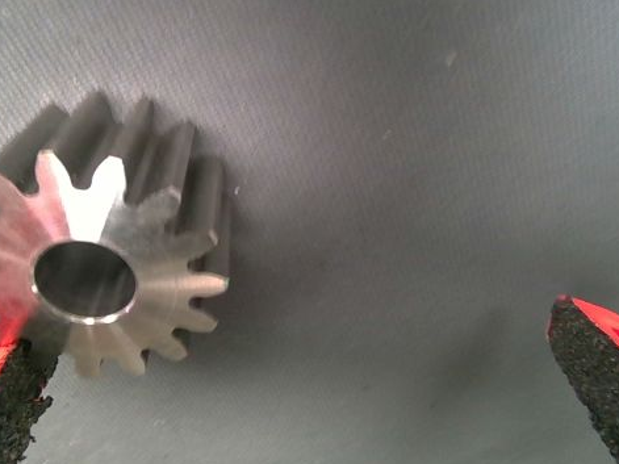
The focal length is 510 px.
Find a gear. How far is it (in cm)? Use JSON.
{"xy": [120, 249], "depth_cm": 7.0}
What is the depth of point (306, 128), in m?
0.091
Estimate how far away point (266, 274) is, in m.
0.107
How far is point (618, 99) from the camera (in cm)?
9.0
